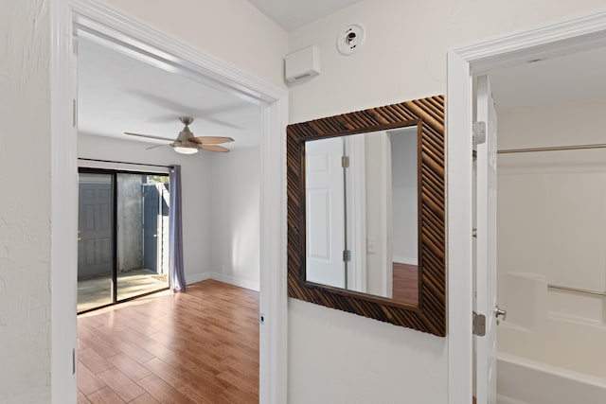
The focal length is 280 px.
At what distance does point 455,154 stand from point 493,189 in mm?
722

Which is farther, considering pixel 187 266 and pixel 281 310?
pixel 187 266

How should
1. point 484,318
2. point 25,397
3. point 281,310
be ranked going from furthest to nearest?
point 281,310 > point 484,318 > point 25,397

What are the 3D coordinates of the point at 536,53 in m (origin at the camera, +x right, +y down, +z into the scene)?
(0.80, -0.51, 0.97)

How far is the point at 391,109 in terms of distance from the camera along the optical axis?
120 cm

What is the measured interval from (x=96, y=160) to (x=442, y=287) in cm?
455

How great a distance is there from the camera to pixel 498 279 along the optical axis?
2.76m

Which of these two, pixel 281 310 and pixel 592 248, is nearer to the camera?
pixel 281 310

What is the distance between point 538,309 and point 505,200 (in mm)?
1030

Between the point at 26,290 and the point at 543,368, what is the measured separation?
2846 mm

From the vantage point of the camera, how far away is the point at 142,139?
4.25 meters

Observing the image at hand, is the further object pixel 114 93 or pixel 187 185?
pixel 187 185

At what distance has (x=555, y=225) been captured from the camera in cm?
254

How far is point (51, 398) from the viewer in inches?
29.0

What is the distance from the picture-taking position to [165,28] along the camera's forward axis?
1.00m

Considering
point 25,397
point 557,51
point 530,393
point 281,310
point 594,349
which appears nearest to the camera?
point 25,397

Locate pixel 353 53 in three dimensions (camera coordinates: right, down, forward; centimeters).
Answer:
(24, -69, 132)

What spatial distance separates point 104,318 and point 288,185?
3.76 meters

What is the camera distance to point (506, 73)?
1881mm

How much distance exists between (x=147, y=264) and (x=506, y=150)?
5.25 meters

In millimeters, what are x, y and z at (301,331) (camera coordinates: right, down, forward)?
(-8, 691, 1518)

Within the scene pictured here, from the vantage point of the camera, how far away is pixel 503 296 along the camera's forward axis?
2.72 m

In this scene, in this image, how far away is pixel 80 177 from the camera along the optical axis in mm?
3881
